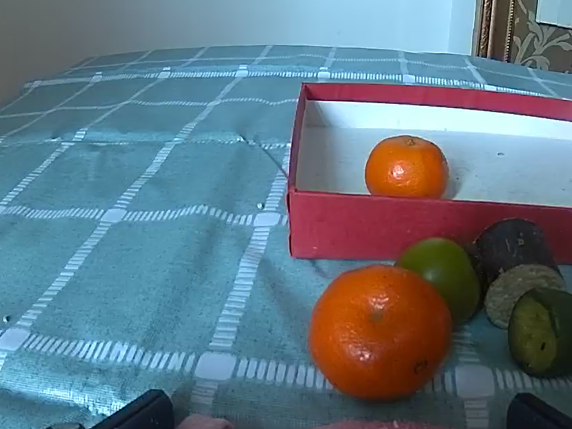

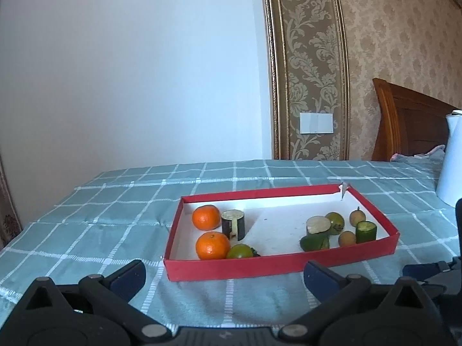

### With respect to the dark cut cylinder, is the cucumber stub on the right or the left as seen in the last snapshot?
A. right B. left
A. right

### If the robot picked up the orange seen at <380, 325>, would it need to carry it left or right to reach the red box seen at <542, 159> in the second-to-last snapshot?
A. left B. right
B. right

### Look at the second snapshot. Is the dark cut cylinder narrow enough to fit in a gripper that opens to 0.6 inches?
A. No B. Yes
A. No

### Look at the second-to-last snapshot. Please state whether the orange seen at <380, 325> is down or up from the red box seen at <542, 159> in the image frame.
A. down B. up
A. down

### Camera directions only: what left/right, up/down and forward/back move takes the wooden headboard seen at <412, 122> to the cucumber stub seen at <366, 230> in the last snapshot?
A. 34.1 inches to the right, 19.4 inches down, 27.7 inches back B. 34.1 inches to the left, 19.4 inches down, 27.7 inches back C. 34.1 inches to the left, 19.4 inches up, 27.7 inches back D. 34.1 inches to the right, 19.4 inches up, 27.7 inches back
B. 34.1 inches to the left, 19.4 inches down, 27.7 inches back

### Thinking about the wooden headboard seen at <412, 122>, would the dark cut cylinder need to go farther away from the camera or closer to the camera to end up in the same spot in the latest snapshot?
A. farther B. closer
A. farther

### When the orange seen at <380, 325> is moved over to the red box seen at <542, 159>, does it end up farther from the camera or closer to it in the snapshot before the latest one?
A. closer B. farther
B. farther

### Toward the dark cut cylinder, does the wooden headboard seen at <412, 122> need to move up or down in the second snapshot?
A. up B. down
B. down

